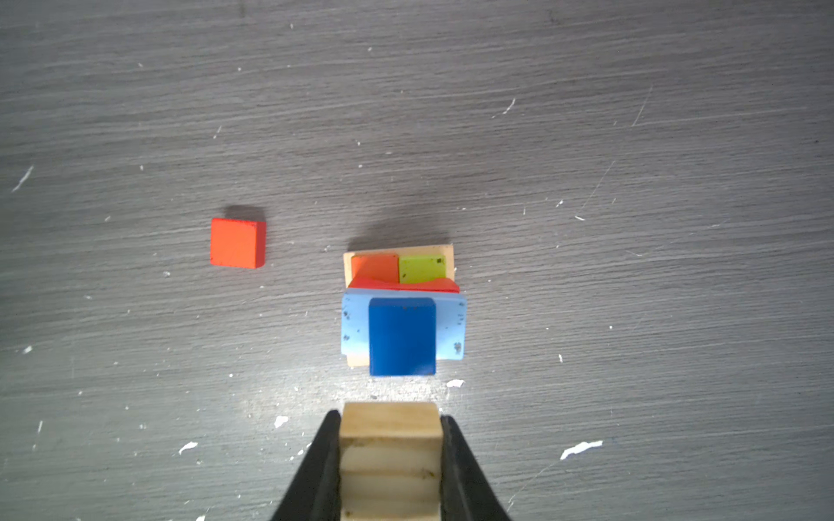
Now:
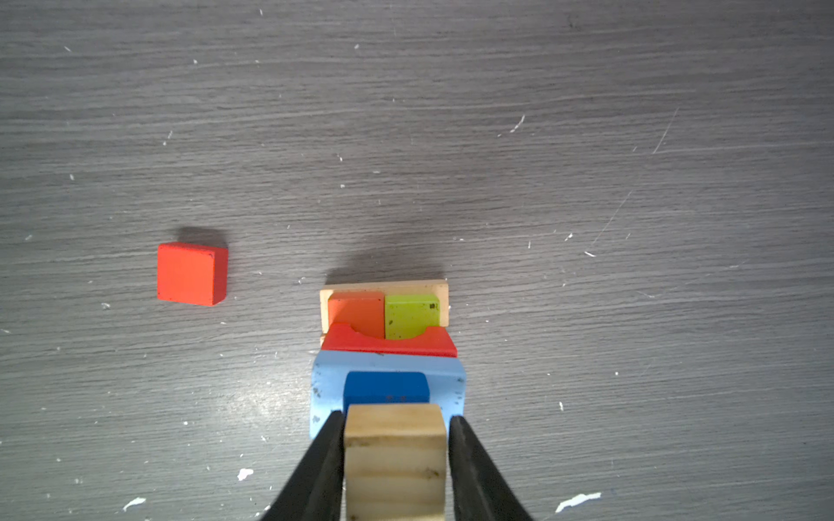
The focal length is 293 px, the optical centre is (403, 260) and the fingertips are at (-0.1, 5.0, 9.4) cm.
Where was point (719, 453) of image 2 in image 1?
[715, 402]
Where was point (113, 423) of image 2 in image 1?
[171, 375]
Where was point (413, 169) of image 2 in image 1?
[420, 149]
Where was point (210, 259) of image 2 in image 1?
[253, 229]
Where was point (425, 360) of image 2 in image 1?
[433, 293]
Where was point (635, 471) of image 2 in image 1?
[634, 420]
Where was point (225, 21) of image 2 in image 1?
[263, 35]
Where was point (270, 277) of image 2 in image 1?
[301, 246]
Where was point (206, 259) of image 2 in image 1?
[250, 229]
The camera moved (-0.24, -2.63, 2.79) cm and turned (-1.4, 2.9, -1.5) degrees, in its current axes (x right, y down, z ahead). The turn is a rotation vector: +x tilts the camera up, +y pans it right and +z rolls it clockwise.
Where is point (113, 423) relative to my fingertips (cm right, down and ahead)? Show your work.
Same point in image 1: (171, 375)
Lens distortion: small
Without the rotation = (171, 375) rotated by (1.4, -2.9, 1.5) degrees = (145, 365)
Shift in y = 365 - 423 = -58 px
Pixels from centre = 365 - 260 = 105 px
Depth = (focal length * move down - pixels from centre * move ahead) / shift = (293 * (-2.63) - 105 * 2.79) / (-58) = (-770.59 - 292.95) / (-58) = -1063.54 / (-58) = 18.3 cm
Right of the camera: about -18.2 cm
Down from the camera: about 9.6 cm
Offset = (right, down, depth) - fingertips = (-18.2, 9.6, 18.3) - (-0.1, 5.0, 9.4) = (-18.1, 4.6, 8.9) cm
Between the fingers? no
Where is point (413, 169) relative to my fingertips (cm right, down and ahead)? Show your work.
Same point in image 1: (420, 149)
Lens distortion: small, but non-square pixels can throw off triangulation
Depth by eye: about 17.2 cm
Right of the camera: about 0.6 cm
Down from the camera: about -5.0 cm
Offset = (right, down, depth) - fingertips = (0.6, -5.0, 17.2) - (-0.1, 5.0, 9.4) = (0.7, -10.0, 7.8) cm
Between the fingers? no
